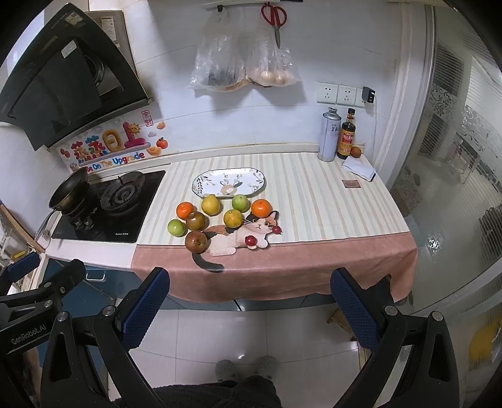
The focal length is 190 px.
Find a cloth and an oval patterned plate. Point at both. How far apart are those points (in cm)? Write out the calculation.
Cloth: pixel (351, 164), depth ≈ 75.7 cm
Oval patterned plate: pixel (246, 180), depth ≈ 74.4 cm
Difference in the image plane ≈ 46.9 cm
Depth difference = 75.7 - 74.4 = 1.3 cm
Total distance = √(difference in the image plane² + depth difference²) = √(46.9² + 1.3²) = 46.9 cm
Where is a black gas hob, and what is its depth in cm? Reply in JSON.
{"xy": [91, 221], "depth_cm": 65.2}
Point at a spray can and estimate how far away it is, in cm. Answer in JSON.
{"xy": [330, 129], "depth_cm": 68.5}
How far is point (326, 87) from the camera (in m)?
0.614
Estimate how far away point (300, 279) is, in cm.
55.5
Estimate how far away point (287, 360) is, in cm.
90.4
